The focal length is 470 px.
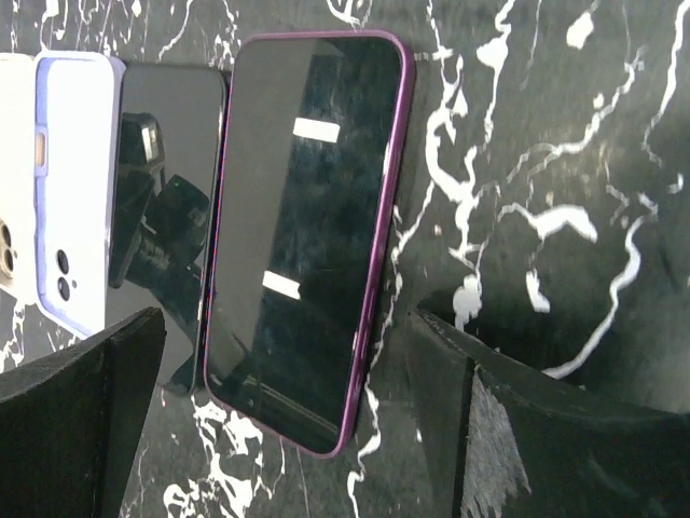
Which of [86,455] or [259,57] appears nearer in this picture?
[86,455]

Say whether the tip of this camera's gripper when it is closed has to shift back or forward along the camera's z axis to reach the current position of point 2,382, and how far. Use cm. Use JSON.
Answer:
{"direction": "back", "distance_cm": 6.6}

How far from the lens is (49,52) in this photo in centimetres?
23.9

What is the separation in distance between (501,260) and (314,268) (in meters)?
0.063

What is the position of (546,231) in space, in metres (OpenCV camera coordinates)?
(0.054, -0.007, 0.131)

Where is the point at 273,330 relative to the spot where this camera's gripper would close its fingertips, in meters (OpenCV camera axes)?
(-0.008, 0.009, 0.031)

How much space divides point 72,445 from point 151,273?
140mm

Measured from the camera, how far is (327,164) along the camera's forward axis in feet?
0.523

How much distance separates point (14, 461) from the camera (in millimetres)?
68

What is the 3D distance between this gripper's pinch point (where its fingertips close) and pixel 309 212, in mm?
40

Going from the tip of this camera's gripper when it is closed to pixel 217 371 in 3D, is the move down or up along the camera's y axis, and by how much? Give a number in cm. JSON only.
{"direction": "down", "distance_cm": 3.0}

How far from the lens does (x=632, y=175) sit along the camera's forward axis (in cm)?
12.0

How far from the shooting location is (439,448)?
0.116 m

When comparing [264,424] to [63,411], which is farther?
[264,424]

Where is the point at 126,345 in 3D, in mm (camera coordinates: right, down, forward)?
(-55, 22, 114)

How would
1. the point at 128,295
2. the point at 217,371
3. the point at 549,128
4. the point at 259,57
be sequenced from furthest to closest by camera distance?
1. the point at 128,295
2. the point at 217,371
3. the point at 259,57
4. the point at 549,128

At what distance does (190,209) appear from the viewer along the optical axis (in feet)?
0.647

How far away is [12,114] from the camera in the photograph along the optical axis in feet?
0.909

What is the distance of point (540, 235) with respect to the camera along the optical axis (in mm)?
132

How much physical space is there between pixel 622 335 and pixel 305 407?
0.347 ft

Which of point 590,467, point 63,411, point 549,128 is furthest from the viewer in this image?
point 549,128

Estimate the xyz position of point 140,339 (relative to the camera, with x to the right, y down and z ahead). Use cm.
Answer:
(-5.6, 2.2, 12.4)

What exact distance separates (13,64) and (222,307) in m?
0.221

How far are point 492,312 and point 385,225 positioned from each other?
0.138ft

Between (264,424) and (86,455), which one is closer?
(86,455)

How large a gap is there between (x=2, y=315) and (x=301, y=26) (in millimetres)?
324

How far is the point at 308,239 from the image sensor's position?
0.546 ft
